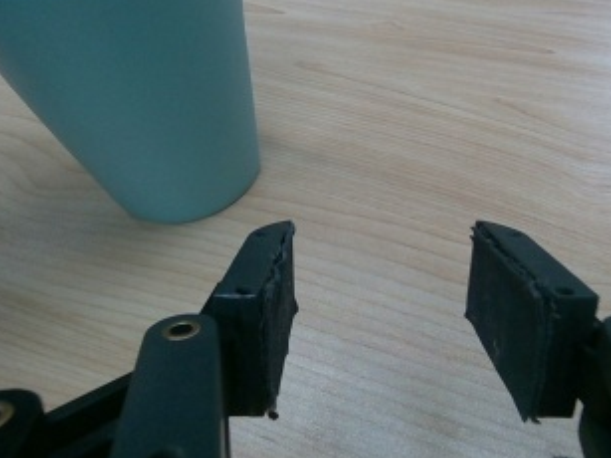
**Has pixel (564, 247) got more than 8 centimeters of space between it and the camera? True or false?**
true

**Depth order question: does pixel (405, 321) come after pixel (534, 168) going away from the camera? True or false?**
false

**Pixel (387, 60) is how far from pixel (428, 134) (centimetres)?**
It's about 6.8 centimeters.

